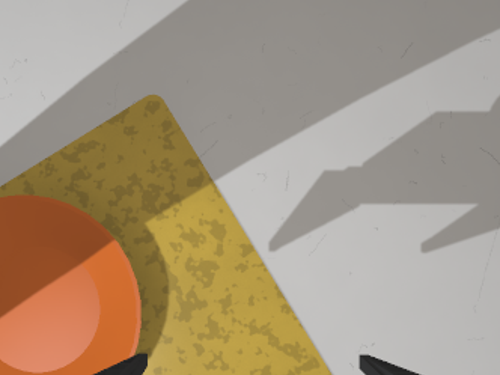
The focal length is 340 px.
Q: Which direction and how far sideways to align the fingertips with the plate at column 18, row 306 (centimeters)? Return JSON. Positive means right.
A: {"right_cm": -16.5}
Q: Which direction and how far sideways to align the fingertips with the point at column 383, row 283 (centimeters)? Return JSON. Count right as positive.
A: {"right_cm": 10.1}
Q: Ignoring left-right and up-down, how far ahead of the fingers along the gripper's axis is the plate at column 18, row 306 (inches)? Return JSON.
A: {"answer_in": 3.7}
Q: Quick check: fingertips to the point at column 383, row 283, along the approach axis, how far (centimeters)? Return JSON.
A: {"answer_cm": 9.5}
